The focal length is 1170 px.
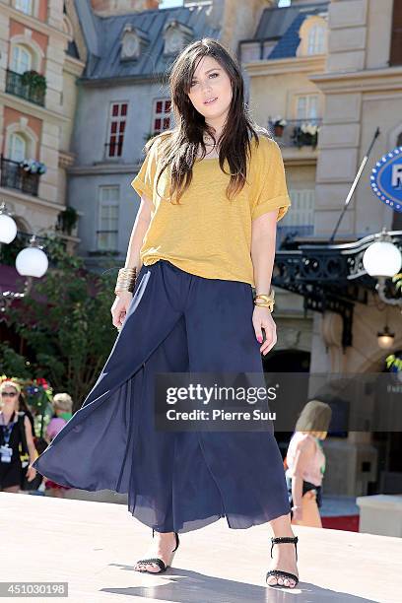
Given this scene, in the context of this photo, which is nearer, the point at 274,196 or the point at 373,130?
the point at 274,196

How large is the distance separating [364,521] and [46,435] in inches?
137

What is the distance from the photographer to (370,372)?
72.2ft

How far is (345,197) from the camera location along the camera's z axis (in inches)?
838

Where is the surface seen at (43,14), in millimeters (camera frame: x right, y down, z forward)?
(-3995, -7301, 29844)

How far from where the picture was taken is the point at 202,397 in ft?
13.0

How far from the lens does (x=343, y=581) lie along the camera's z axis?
13.4ft

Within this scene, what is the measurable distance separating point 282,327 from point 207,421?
22.5 m

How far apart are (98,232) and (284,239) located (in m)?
7.79

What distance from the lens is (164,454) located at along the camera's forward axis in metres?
3.97

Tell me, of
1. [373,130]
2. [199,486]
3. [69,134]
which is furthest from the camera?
[69,134]

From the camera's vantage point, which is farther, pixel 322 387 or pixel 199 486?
pixel 322 387

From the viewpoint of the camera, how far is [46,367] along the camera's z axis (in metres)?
19.8

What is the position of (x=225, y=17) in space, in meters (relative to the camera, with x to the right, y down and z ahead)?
(0.65, -7.66, 31.62)

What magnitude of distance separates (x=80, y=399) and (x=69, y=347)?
923mm

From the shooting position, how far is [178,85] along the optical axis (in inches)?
164

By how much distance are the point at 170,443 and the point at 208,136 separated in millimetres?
1096

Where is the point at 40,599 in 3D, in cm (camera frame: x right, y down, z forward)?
(-45, 83, 328)

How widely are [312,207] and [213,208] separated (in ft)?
77.5

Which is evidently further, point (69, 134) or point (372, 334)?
point (69, 134)

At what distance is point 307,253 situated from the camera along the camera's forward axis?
19.0 meters

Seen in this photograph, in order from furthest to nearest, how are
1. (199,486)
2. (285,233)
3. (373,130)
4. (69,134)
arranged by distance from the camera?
(69,134) > (285,233) > (373,130) > (199,486)

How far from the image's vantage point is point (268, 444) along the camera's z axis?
3.94 meters
